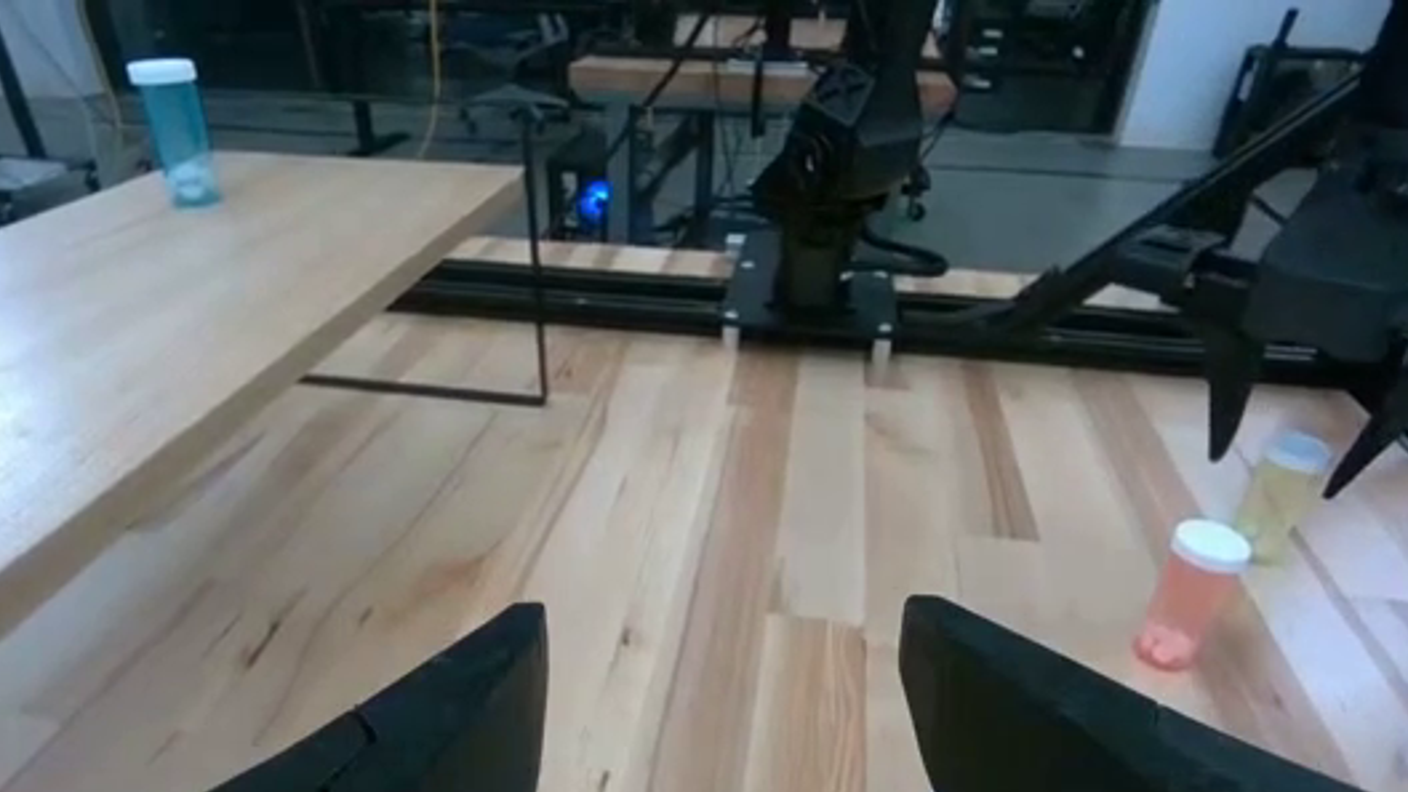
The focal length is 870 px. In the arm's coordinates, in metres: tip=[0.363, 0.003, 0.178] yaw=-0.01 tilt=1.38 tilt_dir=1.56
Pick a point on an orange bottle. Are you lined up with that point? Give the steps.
Orange bottle: pixel (1193, 593)
Going straight down, the gripper lands: below the picture
Error right in the picture ≈ 0.210 m
Error up in the picture ≈ 0.188 m
Picture right, in the arm's axes = (cos(yaw), sin(yaw)) = (cos(-0.01), sin(-0.01)) = (1.000, -0.010)
Picture up, in the arm's axes = (-sin(yaw), cos(yaw)) = (0.010, 1.000)
Move = error right × picture right + error up × picture up = 0.210 × (1.000, -0.010) + 0.188 × (0.010, 1.000) = (0.212, 0.186) m
Target = tip + move = (0.363, 0.003) + (0.212, 0.186) = (0.575, 0.189) m
Distance to move = √(0.212² + 0.186²) = 0.282 m
Lined up (within 0.02 m)? 0.282 ≥ 0.02, so no
